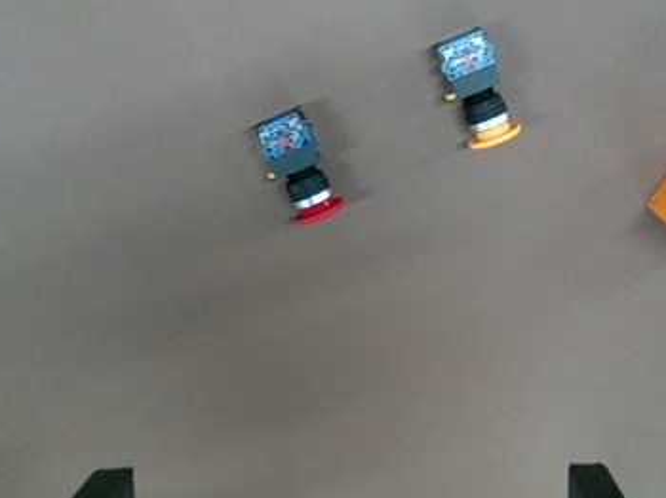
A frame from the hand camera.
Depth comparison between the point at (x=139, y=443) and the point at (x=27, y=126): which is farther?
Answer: point at (x=139, y=443)
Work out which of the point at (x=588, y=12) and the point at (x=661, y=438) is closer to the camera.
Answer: point at (x=588, y=12)
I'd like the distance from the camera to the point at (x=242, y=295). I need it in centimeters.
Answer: 57.3
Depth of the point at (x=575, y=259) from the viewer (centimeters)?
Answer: 55.1
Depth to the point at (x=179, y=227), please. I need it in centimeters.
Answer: 55.4
